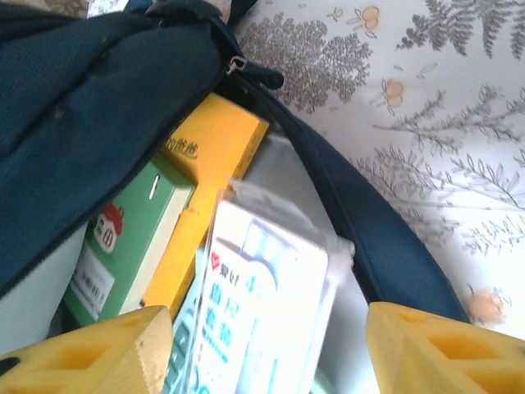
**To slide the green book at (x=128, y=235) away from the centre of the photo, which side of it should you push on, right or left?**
Right

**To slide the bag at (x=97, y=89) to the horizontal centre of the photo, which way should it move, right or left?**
Right

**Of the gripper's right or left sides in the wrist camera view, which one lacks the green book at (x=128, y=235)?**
Right

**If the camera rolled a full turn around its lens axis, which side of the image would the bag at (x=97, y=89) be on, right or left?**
Left

